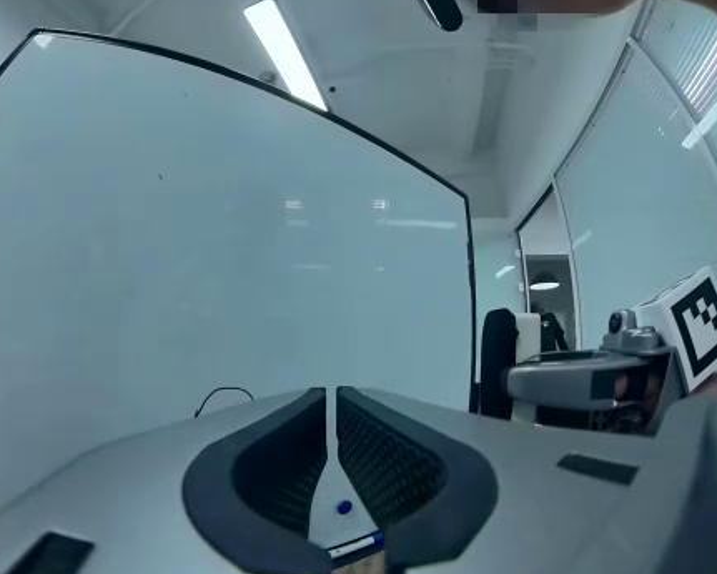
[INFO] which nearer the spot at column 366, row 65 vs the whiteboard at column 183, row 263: The whiteboard at column 183, row 263
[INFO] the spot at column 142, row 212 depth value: 0.260 meters
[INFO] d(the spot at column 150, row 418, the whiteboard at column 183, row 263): 0.213 meters
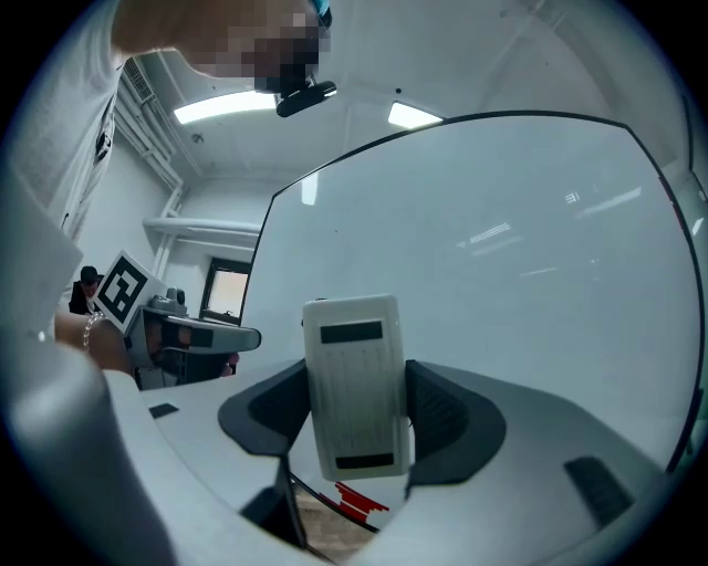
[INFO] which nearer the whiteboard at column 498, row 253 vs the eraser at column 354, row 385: The eraser
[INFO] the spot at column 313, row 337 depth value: 0.086 meters
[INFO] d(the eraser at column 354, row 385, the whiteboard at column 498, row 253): 0.241 meters
